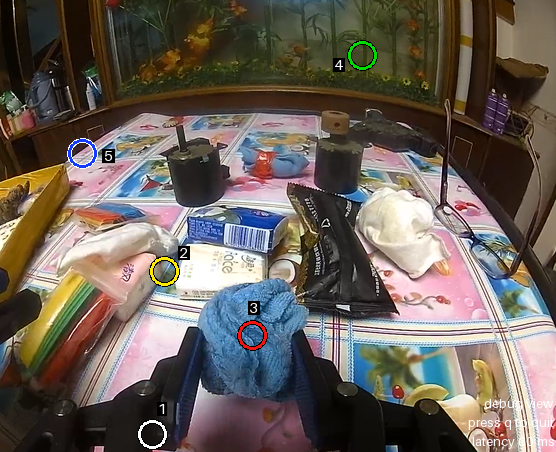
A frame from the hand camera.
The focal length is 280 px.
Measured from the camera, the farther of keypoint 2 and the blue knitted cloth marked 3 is keypoint 2.
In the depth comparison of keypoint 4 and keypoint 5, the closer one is keypoint 5.
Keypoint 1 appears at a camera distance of 53 millimeters.
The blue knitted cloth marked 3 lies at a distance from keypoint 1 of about 50 millimeters.
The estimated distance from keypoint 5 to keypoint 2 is 443 millimeters.
